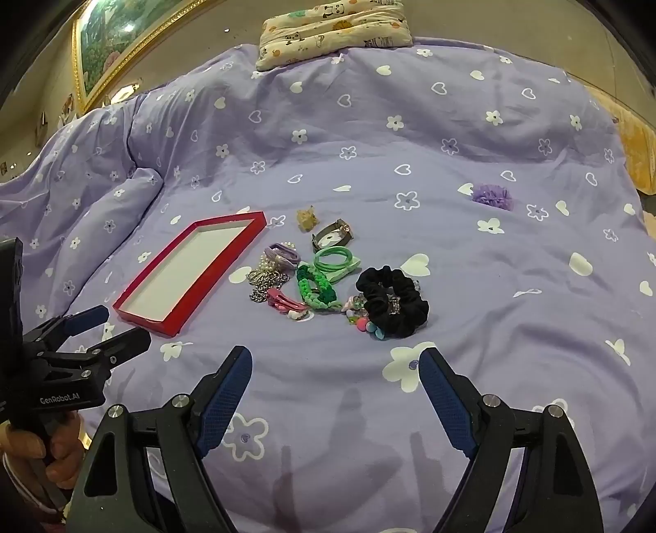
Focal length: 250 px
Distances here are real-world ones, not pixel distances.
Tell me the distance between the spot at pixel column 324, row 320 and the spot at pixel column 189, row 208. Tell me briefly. Best guess: 60.9 cm.
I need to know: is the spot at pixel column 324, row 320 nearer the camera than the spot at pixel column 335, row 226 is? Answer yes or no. yes
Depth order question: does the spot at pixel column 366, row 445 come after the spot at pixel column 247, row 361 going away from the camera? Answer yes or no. yes
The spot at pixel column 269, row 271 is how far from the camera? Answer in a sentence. I'd estimate 33.6 cm.
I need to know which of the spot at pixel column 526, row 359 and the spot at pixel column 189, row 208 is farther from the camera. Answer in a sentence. The spot at pixel column 189, row 208 sits farther back.
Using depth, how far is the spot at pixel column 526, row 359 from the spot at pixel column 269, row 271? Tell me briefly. Looks like 31.8 cm.
